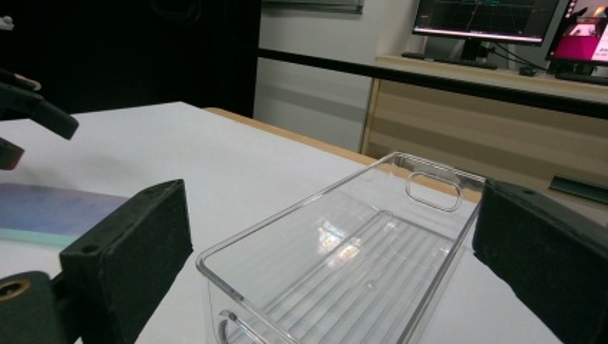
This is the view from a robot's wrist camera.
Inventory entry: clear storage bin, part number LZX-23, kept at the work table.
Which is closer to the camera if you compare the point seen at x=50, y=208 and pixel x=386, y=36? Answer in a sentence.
Of the point seen at x=50, y=208 and pixel x=386, y=36, the lower depth value goes to the point seen at x=50, y=208.
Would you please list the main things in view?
Clear bin, black gripper fingers, white tabletop, bluish-purple flat object, monitors
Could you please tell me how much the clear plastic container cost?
I can't tell its price from the photo.
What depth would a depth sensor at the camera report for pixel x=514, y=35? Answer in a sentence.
Along the camera's viewing axis, pixel x=514, y=35 is 1.436 m out.
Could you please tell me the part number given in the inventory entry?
The part number is LZX-23.
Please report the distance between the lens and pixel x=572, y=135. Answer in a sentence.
Pixel x=572, y=135 has a depth from the camera of 1.121 m.
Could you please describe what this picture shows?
A clear plastic bin sits on a white tabletop between two black gripper fingers, with computer monitors in the background.
